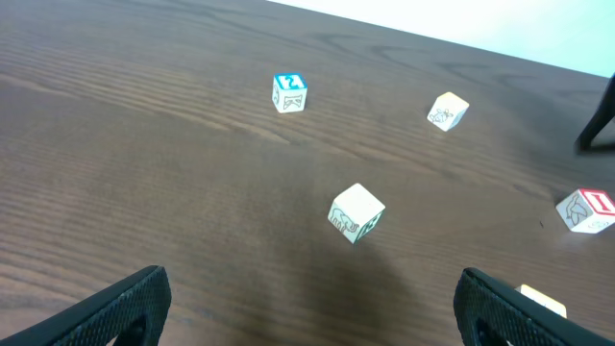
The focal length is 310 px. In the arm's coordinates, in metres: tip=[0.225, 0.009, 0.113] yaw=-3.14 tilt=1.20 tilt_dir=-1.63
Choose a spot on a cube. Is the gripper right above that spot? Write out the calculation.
Cube: at (356, 212)
Spot straight below the gripper: below the picture
Offset right in the picture ≈ 0.051 m
Offset up in the picture ≈ 0.097 m
Picture right, in the arm's axes = (cos(yaw), sin(yaw)) = (cos(-3.14), sin(-3.14)) = (-1.000, -0.002)
Picture up, in the arm's axes = (-sin(yaw), cos(yaw)) = (0.002, -1.000)
Move = offset right × picture right + offset up × picture up = 0.051 × (-1.000, -0.002) + 0.097 × (0.002, -1.000) = (-0.051, -0.097) m
Target = tip + move = (0.225, 0.009) + (-0.051, -0.097) = (0.174, -0.088) m
Length of the move = √((-0.051)² + (-0.097)²) = 0.110 m
Lined up (within 0.02 m)? 0.110 ≥ 0.02, so no
